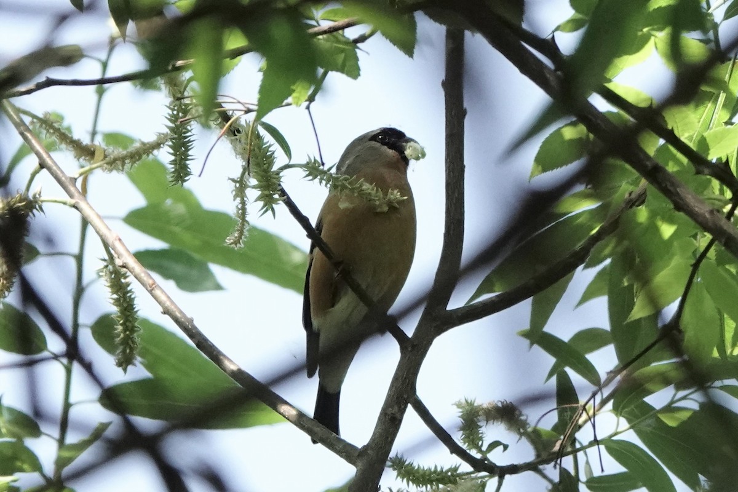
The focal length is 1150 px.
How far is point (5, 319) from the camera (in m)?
0.347
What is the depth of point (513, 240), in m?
0.237
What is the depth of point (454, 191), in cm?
37.3
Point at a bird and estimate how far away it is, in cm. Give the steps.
Location: (360, 256)
Endpoints: (313, 442), (391, 128)
Size in pixels = sqrt((391 - 313)**2 + (442 - 128)**2) = 324 px
Real size ~ 14.5 cm
Distance from the camera = focal length * real size / size in pixels = 1150 * 14.5 / 324 = 51.5 cm
